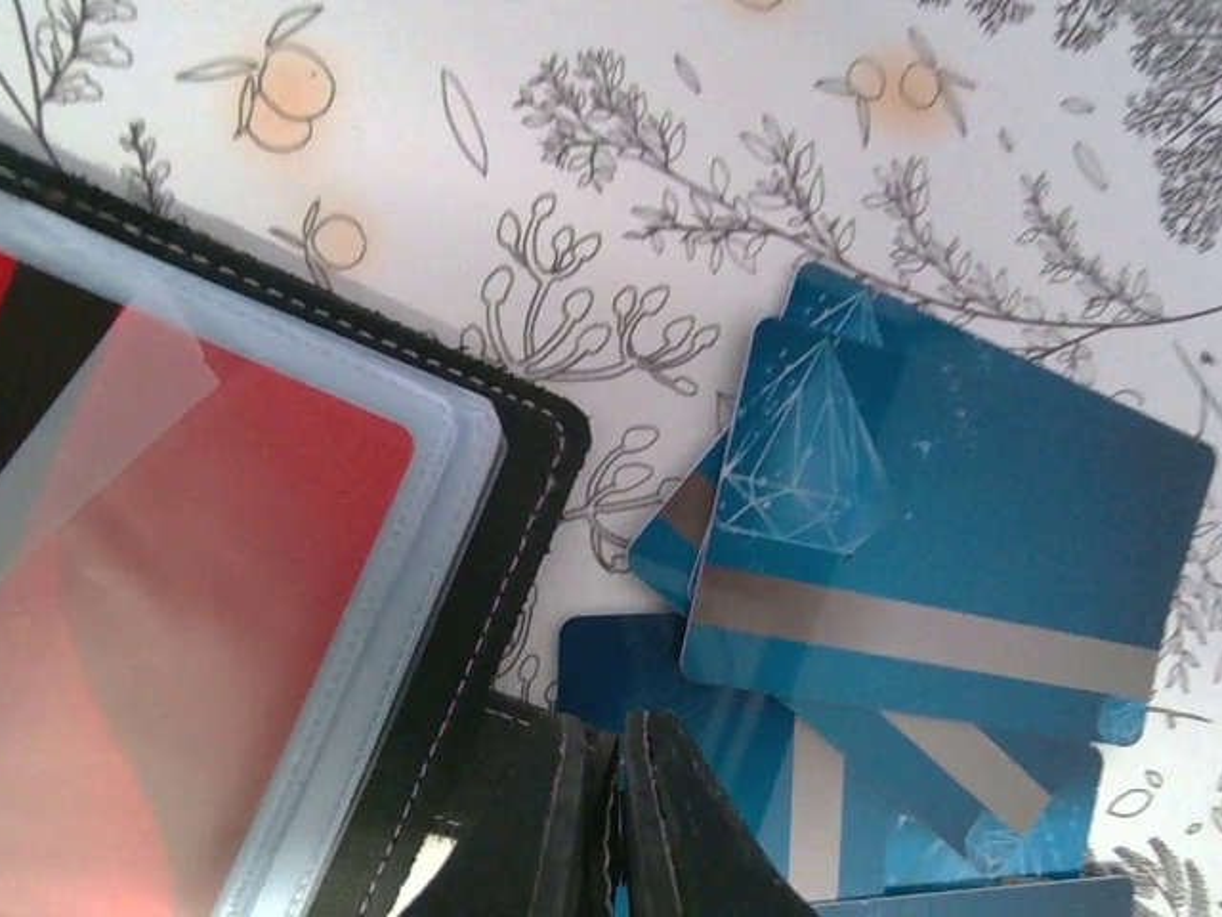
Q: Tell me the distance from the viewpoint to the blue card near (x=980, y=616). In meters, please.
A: 0.130 meters
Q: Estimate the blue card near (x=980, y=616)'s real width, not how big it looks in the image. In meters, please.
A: 0.058 meters
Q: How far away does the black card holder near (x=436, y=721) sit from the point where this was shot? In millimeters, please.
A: 109 millimeters
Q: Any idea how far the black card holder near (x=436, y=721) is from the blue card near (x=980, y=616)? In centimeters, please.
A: 8.6 centimeters
